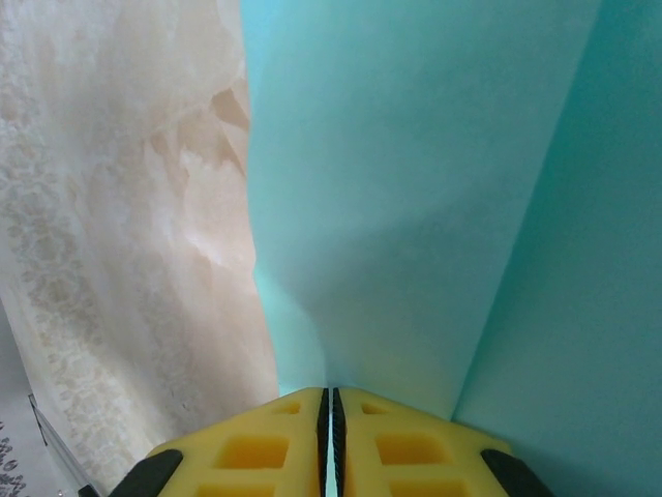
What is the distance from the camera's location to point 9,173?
262 mm

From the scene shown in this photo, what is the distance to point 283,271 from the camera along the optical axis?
96 mm

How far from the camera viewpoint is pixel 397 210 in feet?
0.237

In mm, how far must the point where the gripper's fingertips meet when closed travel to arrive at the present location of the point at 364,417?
21

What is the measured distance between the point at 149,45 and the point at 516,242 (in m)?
0.105

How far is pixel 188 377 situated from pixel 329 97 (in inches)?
4.68

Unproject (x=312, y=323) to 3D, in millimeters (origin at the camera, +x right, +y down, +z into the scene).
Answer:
(-4, 16, 95)

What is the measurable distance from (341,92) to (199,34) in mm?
44

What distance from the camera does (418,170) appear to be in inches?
2.66

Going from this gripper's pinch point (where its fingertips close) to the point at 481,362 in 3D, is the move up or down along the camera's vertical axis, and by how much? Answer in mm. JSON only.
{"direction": "up", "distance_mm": 17}

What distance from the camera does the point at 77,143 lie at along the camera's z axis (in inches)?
6.45

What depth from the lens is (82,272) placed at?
21.0cm

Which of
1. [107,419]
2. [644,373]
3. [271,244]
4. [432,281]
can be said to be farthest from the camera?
[107,419]

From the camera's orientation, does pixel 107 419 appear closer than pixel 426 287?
No

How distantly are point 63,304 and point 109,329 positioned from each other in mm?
81

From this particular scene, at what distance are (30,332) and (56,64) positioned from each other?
0.324 m

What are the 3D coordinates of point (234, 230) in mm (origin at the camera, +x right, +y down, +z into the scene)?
(-25, -6, 104)

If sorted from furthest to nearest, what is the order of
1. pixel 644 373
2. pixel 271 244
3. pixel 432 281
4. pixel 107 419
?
pixel 107 419
pixel 271 244
pixel 432 281
pixel 644 373

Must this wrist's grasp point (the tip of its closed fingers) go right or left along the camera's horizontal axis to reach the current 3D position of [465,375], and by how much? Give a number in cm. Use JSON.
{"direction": "right", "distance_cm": 2.3}

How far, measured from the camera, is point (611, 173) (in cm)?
4.9

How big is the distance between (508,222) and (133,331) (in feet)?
0.555

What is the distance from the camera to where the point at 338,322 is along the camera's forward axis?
0.293 ft

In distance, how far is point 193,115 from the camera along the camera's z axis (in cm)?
10.3

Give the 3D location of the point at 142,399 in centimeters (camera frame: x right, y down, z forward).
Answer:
(-9.3, 7.2, 19.8)

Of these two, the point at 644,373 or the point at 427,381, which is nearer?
the point at 644,373

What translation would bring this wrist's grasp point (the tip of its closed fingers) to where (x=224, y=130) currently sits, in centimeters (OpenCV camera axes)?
(-2.6, -6.4, 0.3)

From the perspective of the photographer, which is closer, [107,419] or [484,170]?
[484,170]
